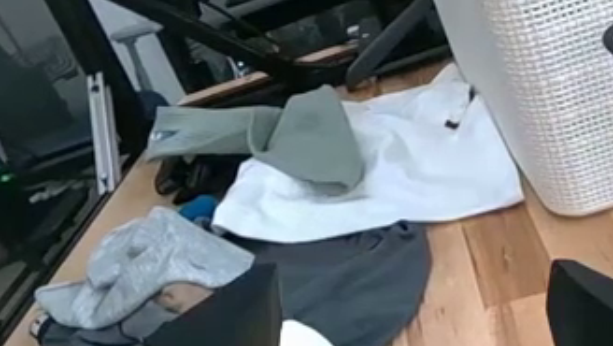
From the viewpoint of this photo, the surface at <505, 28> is 30.2 cm away.
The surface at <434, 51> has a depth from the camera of 70.7 cm.
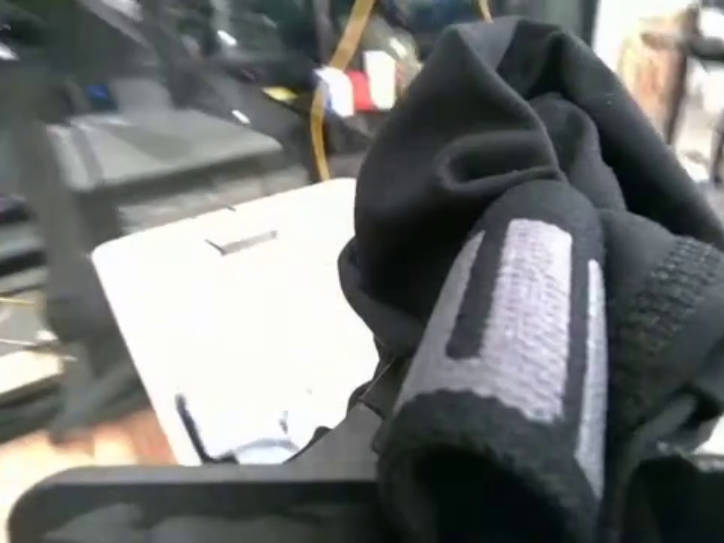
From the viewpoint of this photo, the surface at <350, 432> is 6.5 cm away.
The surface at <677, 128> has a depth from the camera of 347.0 cm.
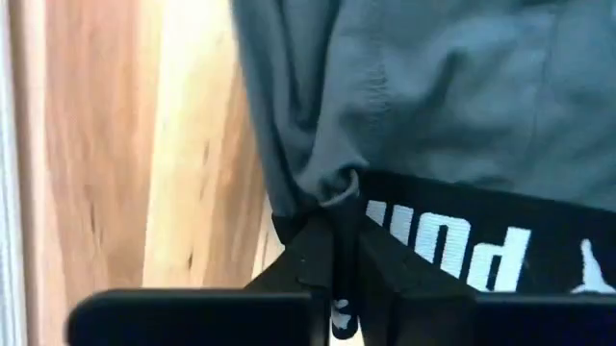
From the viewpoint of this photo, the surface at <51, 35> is 11.3 cm away.
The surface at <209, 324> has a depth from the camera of 3.5 cm.
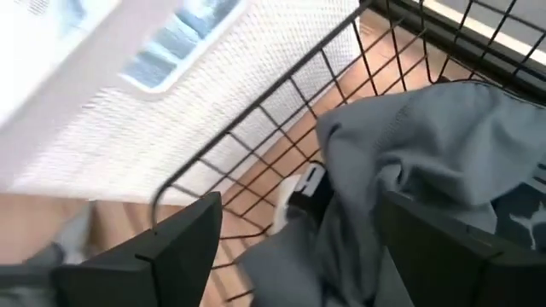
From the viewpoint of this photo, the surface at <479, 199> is 13.2 cm away.
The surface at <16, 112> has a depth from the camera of 12.6 cm.
